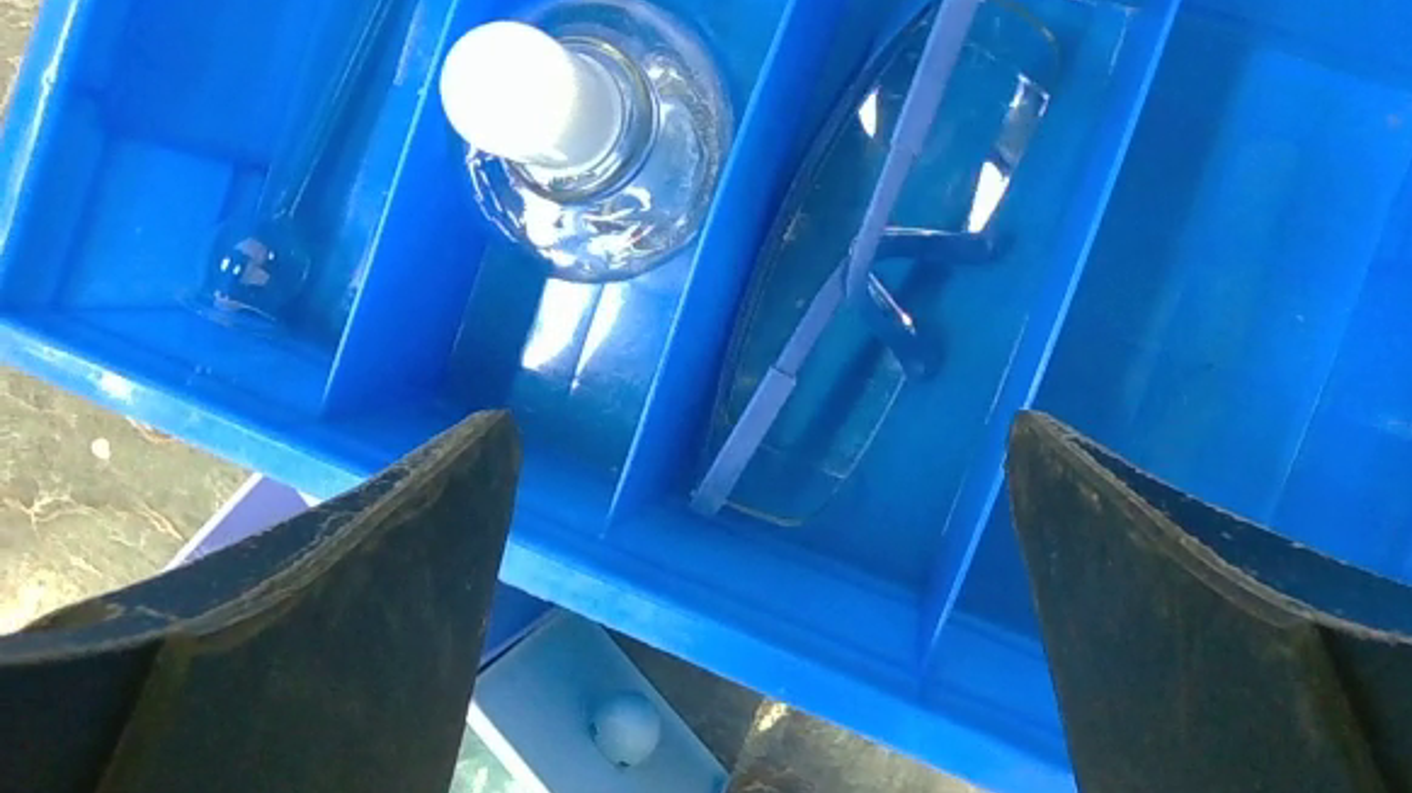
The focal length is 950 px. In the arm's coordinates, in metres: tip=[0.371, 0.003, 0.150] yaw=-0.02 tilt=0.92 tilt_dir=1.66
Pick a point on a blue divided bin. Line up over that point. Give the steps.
Blue divided bin: at (1274, 289)
Going straight down, the gripper lands at: (829, 400)
Gap right in the image ~ 0.123 m
Gap up in the image ~ 0.030 m
Image right, in the arm's axes = (cos(yaw), sin(yaw)) = (cos(-0.02), sin(-0.02)) = (1.000, -0.020)
Image up, in the arm's axes = (-sin(yaw), cos(yaw)) = (0.020, 1.000)
Move = gap right * image right + gap up * image up = 0.123 * (1.000, -0.020) + 0.030 * (0.020, 1.000) = (0.124, 0.028) m
Goal = tip + move = (0.371, 0.003) + (0.124, 0.028) = (0.495, 0.031) m
Length of the move = sqrt(0.124**2 + 0.028**2) = 0.127 m
Already lined up (within 0.02 m)? 0.127 >= 0.02, so no
